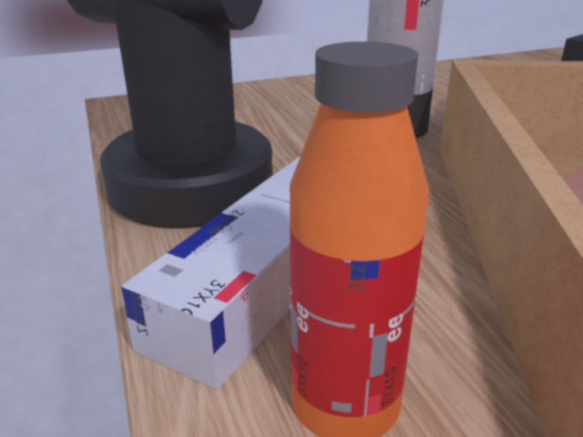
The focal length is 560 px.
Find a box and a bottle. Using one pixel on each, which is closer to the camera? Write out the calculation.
Box: pixel (217, 288), depth ≈ 23.7 cm
Bottle: pixel (355, 241), depth ≈ 16.9 cm
Comparison: 16.9 < 23.7
Closer: bottle
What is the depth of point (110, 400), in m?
1.300
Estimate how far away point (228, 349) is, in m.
0.238
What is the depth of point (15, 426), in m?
1.236
